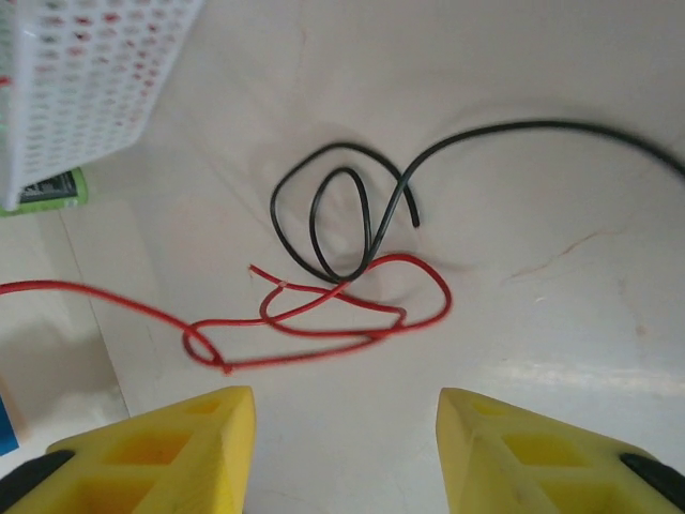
finger alignment to the white perforated basket at (87, 64) (centimetres; use signs: + is right and down): [-13.1, -6.4]
gripper advance needed to reach the white perforated basket at (87, 64) (centimetres): 16.1
